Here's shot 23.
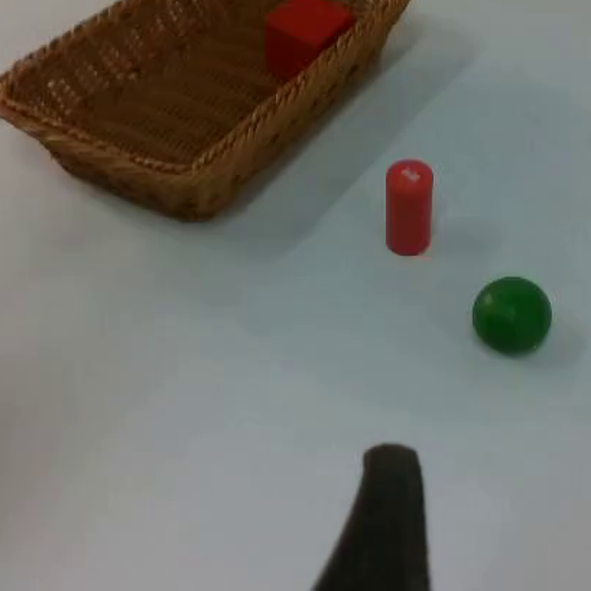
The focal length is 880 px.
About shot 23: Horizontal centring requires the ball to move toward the left.
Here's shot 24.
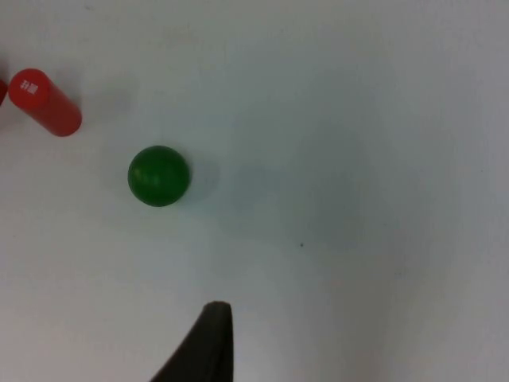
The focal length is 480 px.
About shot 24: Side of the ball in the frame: left.
